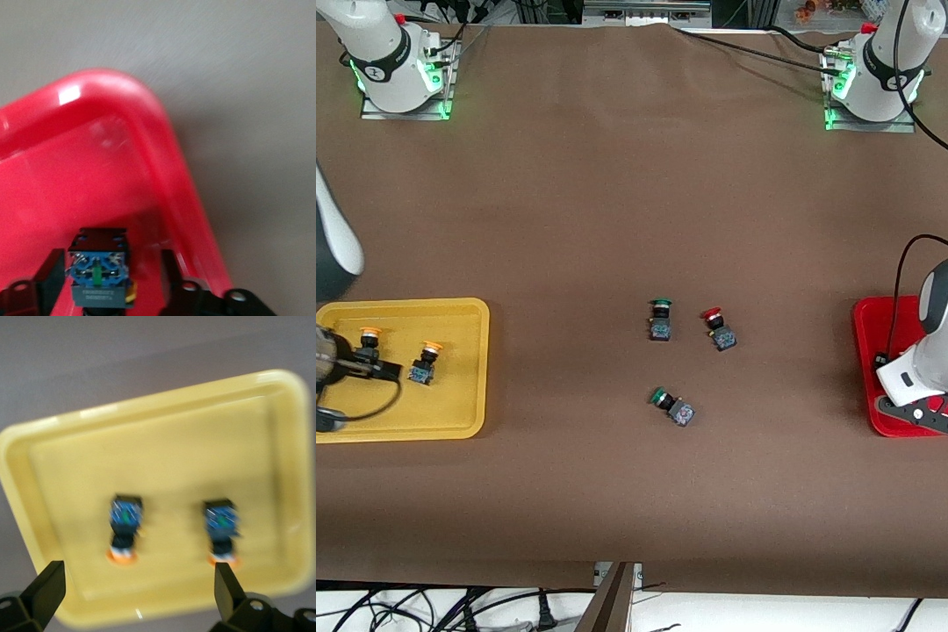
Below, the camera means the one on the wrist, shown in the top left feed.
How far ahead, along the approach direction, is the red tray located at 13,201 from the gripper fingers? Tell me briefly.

Approx. 15 millimeters.

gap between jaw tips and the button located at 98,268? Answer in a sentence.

The fingertips are 18 millimeters from the button located at 98,268.

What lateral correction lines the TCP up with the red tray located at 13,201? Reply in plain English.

69 millimeters left to line up with the red tray located at 13,201.

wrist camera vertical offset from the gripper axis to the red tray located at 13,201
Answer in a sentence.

Moving 35 millimeters up aligns it.

